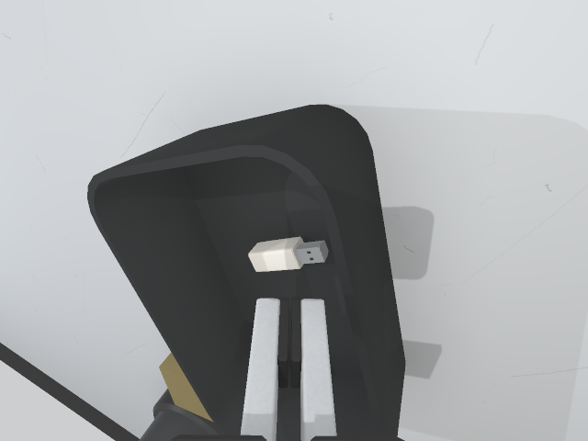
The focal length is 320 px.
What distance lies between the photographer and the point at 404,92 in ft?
0.347

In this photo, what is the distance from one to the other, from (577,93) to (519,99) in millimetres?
14

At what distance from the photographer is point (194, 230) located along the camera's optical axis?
163mm

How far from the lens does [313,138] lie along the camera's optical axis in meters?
0.088

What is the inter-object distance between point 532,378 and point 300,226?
12.5cm

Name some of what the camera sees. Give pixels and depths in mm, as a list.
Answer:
- plug [287, 254]: 141 mm
- bin [214, 277]: 175 mm

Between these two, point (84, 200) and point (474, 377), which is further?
point (84, 200)

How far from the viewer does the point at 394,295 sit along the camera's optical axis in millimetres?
147

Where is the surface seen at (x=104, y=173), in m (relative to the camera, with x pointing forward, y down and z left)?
(0.104, -0.016, 0.063)

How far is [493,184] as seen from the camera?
0.109 meters

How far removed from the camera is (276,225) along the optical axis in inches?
5.97

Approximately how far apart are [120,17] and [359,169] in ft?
0.394

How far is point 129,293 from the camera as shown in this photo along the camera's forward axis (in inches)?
9.68

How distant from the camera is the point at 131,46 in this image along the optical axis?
137mm

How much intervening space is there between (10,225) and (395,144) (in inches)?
12.47

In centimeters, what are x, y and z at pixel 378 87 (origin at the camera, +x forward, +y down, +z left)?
(10.8, -4.5, -2.9)

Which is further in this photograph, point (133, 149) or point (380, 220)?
point (133, 149)

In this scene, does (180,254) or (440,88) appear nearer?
(440,88)
